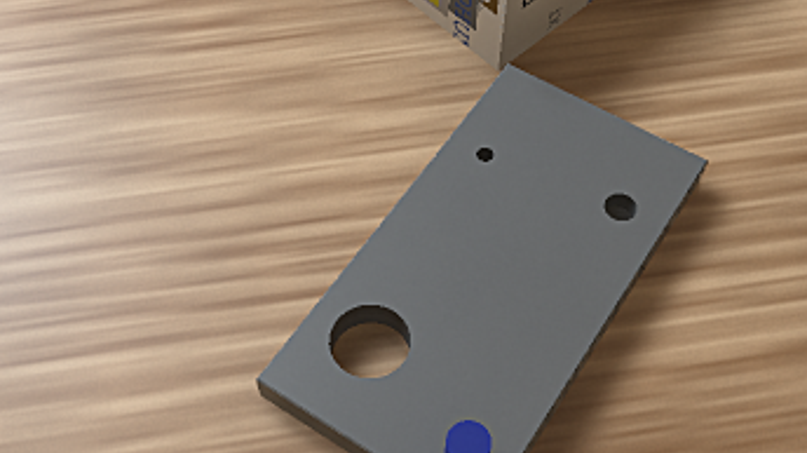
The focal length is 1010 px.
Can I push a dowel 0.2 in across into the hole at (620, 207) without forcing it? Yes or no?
Yes
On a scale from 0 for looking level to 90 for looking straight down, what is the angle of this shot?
Approx. 57 degrees
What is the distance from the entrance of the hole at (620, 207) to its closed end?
Approx. 0.2 in
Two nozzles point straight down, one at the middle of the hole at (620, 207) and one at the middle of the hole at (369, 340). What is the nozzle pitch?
Approx. 3.1 in
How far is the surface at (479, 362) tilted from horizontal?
Approx. 0 degrees
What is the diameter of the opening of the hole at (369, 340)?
Approx. 0.8 in
